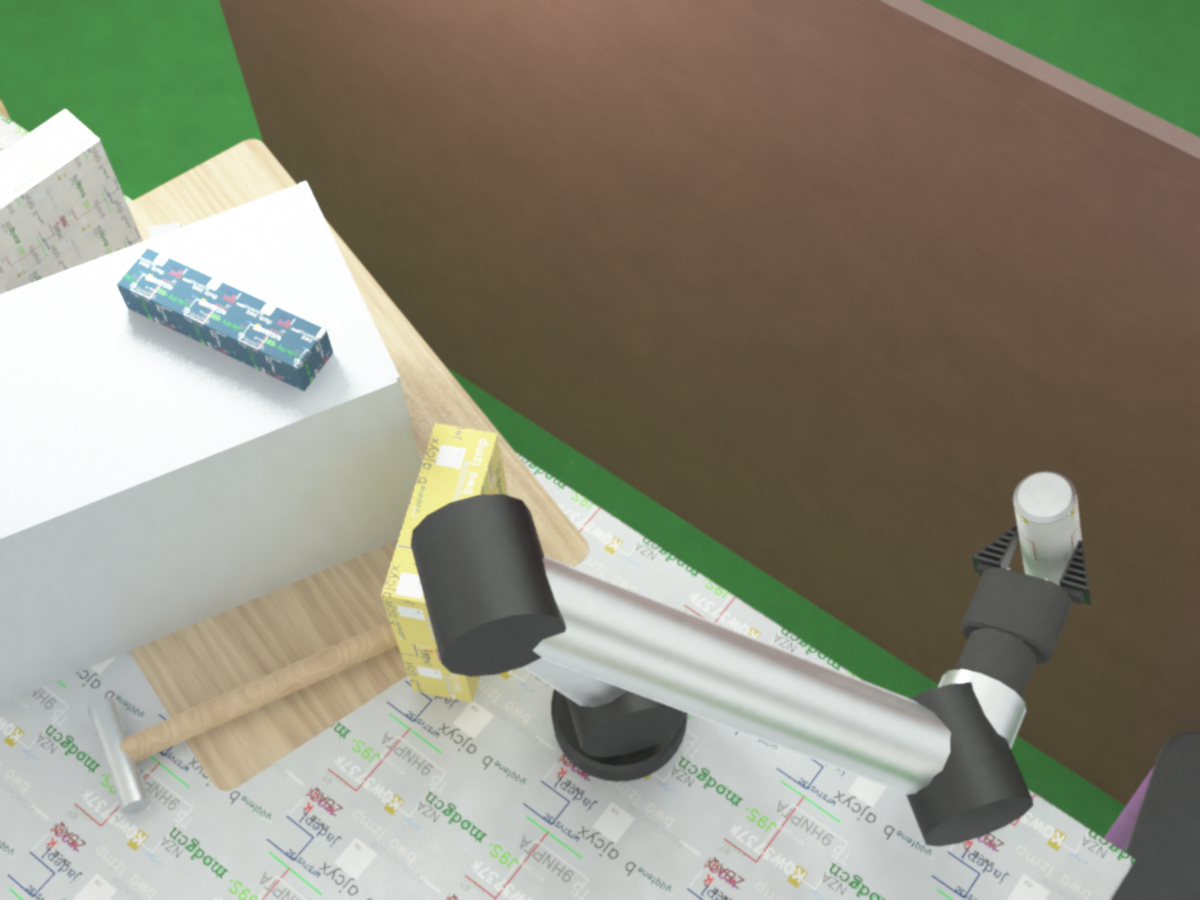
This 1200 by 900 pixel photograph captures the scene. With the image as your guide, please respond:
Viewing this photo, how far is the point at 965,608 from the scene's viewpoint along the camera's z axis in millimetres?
2161

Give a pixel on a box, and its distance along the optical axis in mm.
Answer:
(226, 318), 1477 mm

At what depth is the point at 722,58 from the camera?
165.6 cm

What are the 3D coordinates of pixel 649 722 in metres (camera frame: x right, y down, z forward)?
(0.043, 0.238, 1.481)

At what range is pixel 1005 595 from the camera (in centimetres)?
147.1

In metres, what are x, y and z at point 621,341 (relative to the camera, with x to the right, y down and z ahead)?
(0.028, -0.143, 2.231)

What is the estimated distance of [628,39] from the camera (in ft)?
5.683

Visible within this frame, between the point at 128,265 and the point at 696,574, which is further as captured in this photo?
the point at 696,574

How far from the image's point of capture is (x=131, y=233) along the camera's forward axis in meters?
1.751

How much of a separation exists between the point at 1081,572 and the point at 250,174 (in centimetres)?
103.7

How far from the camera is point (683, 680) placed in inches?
51.53

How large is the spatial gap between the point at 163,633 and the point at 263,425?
1.003 ft

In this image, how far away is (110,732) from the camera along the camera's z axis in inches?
62.18

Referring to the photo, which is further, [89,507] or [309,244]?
[309,244]

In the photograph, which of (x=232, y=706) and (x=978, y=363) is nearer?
(x=232, y=706)

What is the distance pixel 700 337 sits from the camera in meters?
2.088

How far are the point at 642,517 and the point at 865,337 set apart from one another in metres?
0.747

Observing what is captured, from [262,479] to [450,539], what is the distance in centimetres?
31.5
